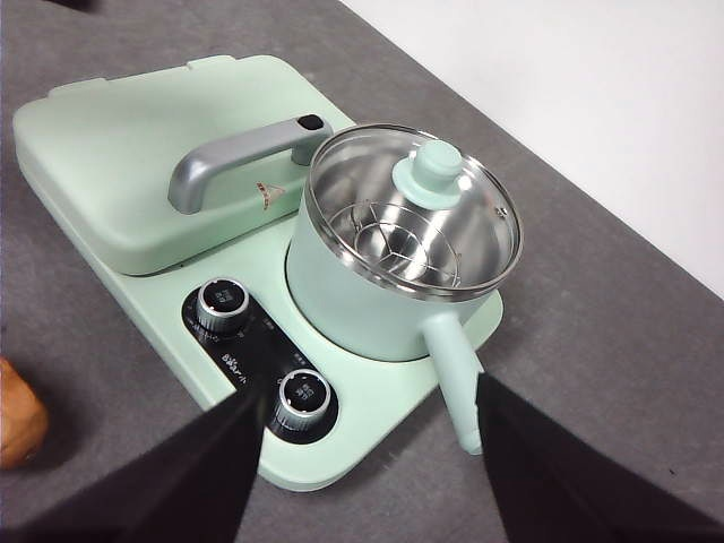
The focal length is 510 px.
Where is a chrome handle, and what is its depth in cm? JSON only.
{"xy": [243, 158], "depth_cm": 35.9}
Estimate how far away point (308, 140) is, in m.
0.396
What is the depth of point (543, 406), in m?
0.459
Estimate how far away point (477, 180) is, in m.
0.391
